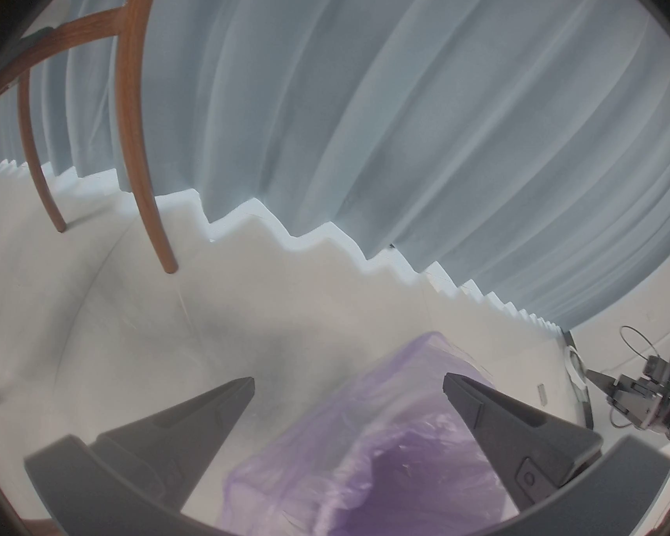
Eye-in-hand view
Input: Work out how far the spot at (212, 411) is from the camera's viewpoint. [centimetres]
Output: 5.7 centimetres.
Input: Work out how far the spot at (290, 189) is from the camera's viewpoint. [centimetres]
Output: 40.7 centimetres.
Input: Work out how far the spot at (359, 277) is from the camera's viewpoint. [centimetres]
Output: 51.0 centimetres.
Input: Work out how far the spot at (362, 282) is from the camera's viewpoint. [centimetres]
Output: 50.5 centimetres.
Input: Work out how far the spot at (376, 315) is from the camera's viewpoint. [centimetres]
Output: 46.5 centimetres.
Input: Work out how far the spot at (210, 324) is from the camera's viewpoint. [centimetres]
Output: 30.7 centimetres.
